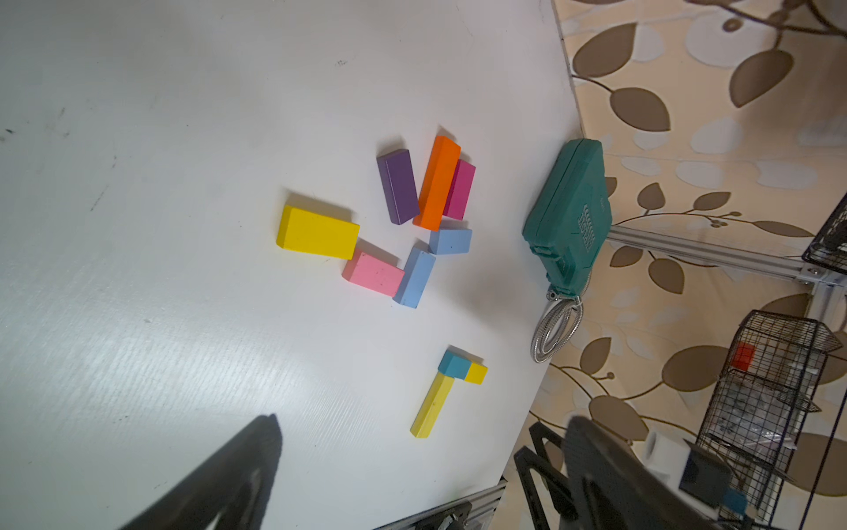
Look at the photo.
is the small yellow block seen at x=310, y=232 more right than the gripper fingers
no
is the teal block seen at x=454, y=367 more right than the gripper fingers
yes
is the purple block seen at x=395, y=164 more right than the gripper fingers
no
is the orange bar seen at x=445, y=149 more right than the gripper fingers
yes
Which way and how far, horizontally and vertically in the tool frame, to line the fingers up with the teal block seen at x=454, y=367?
right 0.046 m, down 0.229 m
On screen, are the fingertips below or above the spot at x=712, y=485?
above
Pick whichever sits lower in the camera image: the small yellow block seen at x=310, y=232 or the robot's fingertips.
the robot's fingertips
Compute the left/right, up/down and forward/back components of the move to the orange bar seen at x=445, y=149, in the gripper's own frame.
right 0.023 m, up 0.049 m, forward 0.256 m
